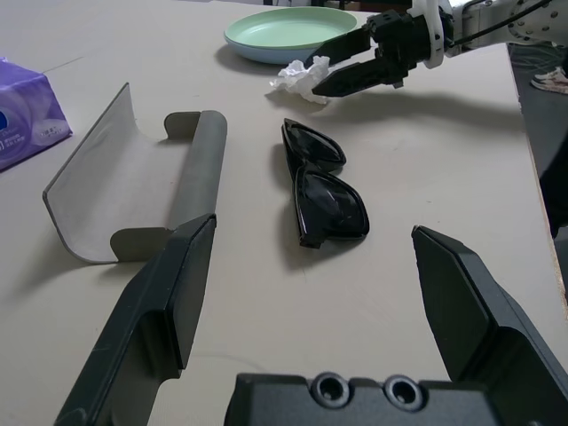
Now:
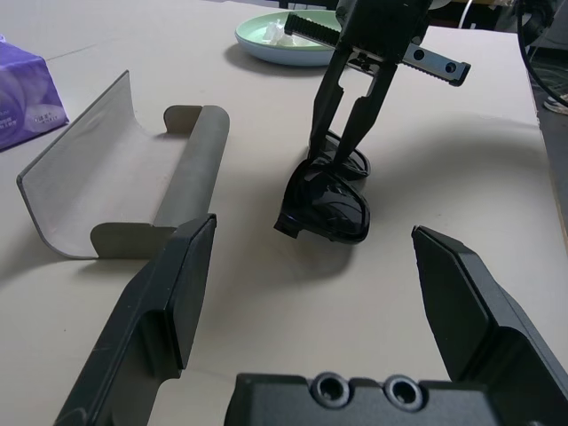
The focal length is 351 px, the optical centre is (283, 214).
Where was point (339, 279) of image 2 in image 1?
[340, 266]
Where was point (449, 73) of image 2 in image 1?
moved
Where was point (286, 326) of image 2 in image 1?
[295, 311]
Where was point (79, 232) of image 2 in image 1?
[98, 238]
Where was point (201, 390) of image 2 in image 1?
[224, 373]
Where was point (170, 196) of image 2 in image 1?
[180, 200]
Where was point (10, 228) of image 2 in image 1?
[32, 239]
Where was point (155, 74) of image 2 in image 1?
[150, 81]
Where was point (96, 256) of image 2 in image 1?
[116, 260]
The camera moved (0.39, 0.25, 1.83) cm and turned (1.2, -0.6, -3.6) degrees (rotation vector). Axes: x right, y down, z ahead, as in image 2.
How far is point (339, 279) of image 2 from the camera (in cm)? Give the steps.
Match in image 1: (340, 266)
Lens distortion: small
Corrected for the turn = (340, 266) rotated by (-1.2, 0.6, 3.6) degrees = (340, 277)
Disparity in y = 277 - 279 = -2 px, too small to triangulate
Depth ≈ 20.4 cm
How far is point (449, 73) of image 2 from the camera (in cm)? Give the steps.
Match in image 1: it moved, so can't triangulate
Depth ≈ 20.3 cm
